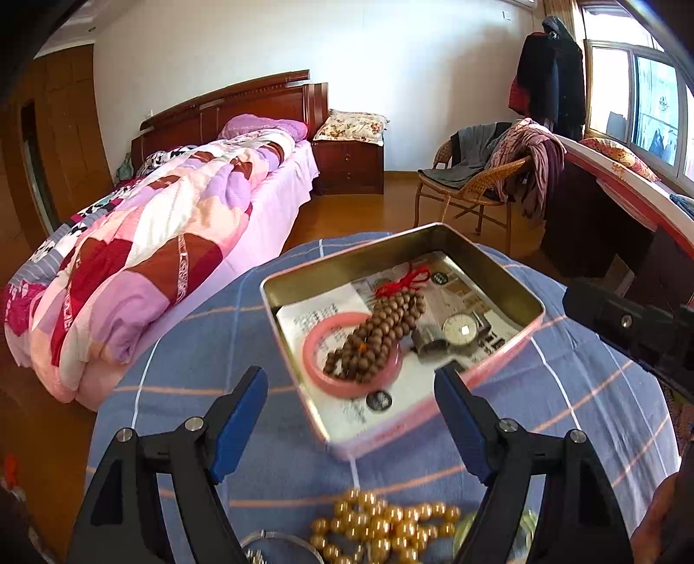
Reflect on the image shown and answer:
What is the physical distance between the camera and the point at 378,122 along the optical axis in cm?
171.9

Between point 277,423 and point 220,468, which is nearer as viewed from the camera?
point 220,468

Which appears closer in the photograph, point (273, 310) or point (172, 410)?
point (172, 410)

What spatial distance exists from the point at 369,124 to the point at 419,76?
0.695 m

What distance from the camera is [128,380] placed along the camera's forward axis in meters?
0.181

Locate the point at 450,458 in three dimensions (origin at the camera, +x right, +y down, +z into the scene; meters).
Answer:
(0.068, 0.108, 0.149)

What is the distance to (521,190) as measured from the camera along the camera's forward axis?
2.980 ft

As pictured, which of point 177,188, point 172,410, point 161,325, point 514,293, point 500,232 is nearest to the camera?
point 172,410

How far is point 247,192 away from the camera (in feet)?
2.544

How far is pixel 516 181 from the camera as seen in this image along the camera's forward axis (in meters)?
0.869

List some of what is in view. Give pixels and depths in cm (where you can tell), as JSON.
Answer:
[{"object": "patchwork quilt", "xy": [143, 269], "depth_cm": 41.3}, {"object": "brown bead string", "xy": [378, 334]}, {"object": "pink bangle", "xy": [343, 386]}, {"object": "open pink tin box", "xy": [508, 354], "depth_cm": 17.2}, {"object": "dark desk", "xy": [607, 226]}, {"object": "wicker chair", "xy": [477, 182], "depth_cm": 87.7}]

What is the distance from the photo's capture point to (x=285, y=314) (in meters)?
0.241

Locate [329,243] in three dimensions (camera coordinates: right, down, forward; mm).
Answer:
(-25, -69, 329)

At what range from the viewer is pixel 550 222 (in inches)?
48.12

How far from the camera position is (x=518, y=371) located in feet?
0.623

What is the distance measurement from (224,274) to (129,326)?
32.9cm

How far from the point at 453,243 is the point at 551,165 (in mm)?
953

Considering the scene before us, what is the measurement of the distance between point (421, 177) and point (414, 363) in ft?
3.699
